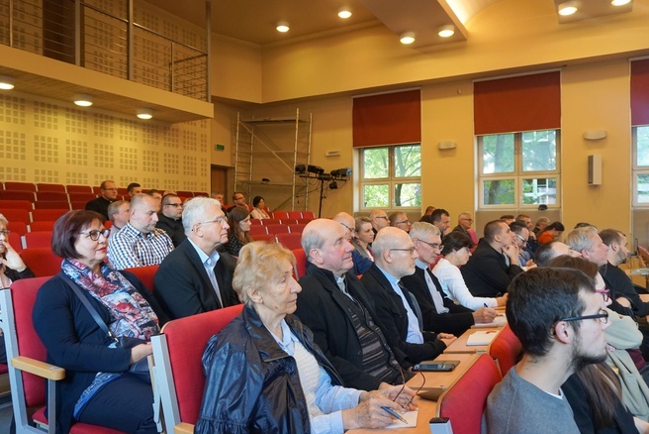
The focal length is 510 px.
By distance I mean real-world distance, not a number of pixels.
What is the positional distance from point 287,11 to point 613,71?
6329 mm

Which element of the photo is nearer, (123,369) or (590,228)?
(123,369)

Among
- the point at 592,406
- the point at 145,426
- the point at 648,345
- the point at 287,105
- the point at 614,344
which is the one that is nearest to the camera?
the point at 592,406

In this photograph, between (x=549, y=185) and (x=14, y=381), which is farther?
(x=549, y=185)

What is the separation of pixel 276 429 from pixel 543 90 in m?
9.96

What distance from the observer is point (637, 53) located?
8957mm

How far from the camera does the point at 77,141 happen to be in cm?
893

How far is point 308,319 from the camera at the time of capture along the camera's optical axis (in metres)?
2.01

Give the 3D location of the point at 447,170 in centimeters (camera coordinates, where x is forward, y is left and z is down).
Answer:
(1077, -258, -96)

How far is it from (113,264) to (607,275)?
336 centimetres

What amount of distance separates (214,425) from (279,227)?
5685 mm

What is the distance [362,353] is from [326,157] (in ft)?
33.8

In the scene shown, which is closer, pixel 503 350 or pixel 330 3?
pixel 503 350

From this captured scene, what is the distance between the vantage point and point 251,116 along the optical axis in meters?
13.0

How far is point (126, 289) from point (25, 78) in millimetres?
6349

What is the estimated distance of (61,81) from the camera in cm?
719

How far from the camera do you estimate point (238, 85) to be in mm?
12090

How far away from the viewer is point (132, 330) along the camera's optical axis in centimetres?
208

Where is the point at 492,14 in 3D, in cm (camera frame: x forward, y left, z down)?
(987, -320, -386)

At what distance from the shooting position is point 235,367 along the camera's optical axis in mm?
1399

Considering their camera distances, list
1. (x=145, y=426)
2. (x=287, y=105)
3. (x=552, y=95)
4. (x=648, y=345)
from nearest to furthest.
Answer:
(x=145, y=426) < (x=648, y=345) < (x=552, y=95) < (x=287, y=105)

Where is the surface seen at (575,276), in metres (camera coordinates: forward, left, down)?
(1.33, -0.65, 0.15)

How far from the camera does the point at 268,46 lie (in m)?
12.5
